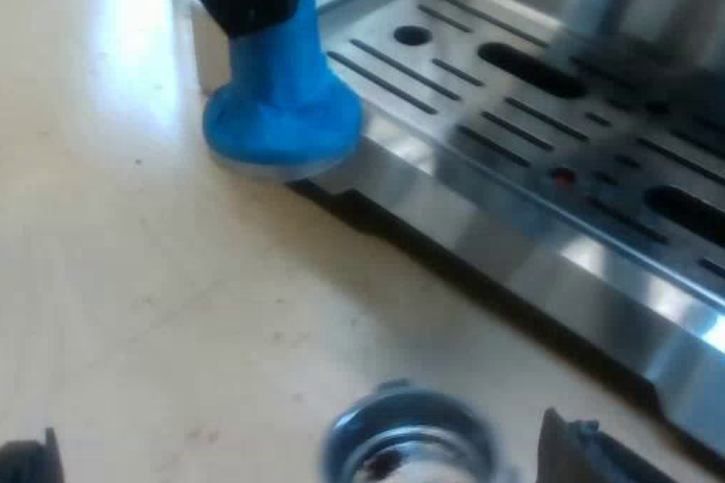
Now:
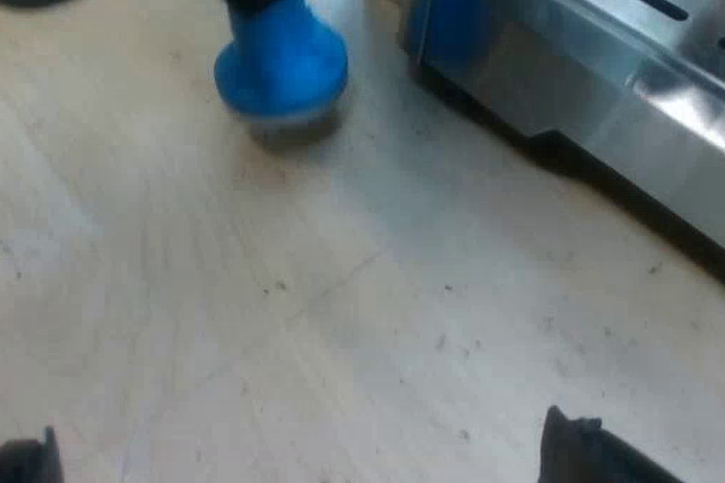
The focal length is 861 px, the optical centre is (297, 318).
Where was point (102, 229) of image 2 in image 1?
out of view
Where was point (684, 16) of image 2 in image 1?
[435, 112]
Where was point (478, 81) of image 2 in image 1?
hidden
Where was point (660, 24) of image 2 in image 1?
[422, 118]
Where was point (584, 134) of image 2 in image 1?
[375, 192]
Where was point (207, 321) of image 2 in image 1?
[88, 326]
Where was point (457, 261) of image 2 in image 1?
[286, 283]
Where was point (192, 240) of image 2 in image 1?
[71, 269]
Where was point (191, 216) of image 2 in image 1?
[69, 251]
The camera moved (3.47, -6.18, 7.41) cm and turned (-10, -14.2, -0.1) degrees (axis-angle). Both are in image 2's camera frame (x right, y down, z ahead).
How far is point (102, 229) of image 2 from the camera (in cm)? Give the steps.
In image 1: out of view, so can't triangulate
Estimated depth ~ 32.8 cm
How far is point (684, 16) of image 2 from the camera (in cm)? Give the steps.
In image 1: (435, 112)
Lens distortion: small
With the camera's turn undone = (435, 112) rotated by (10, 14.2, 0.1) degrees = (686, -80)
Disparity in y = -80 - 16 = -96 px
Pixels from centre = -80 - 318 = -398 px
Depth = (focal length * move down - pixels from centre * move ahead) / disparity = (861 * (-6.18) - (-398) * 7.41) / (-96) = (-5320.98 - (-2949.18)) / (-96) = -2371.8 / (-96) = 24.7 cm
